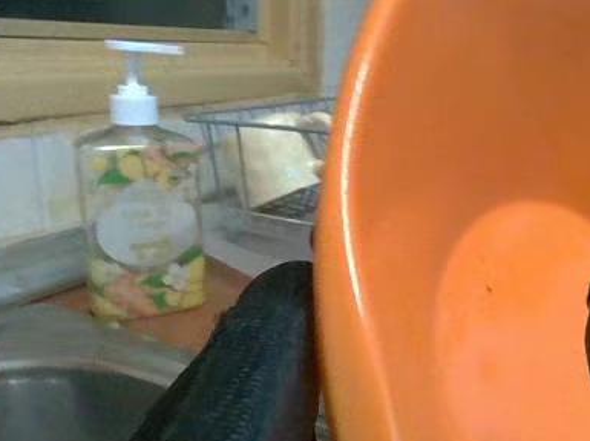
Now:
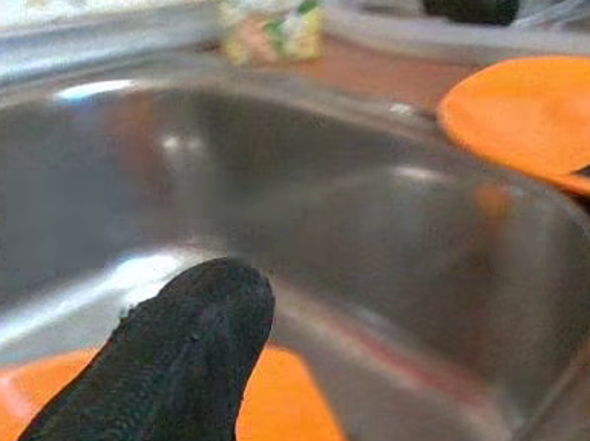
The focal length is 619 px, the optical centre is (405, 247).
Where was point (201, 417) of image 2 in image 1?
on the gripper
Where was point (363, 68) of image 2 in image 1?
hidden
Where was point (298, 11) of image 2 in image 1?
[180, 262]
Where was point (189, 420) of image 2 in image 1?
on the gripper
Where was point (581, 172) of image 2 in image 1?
out of view
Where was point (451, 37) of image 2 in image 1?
hidden
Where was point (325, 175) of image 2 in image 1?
out of view
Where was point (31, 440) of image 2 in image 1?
on the gripper
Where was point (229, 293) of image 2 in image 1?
on the gripper
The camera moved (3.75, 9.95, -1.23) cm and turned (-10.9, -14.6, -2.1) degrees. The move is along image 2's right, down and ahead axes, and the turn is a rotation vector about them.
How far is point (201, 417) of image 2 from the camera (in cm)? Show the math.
Match in image 1: it moves with the camera, so can't triangulate
Depth ≈ 7.4 cm
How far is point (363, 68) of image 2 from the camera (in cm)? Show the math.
Match in image 1: hidden, so can't triangulate
Depth ≈ 46.9 cm
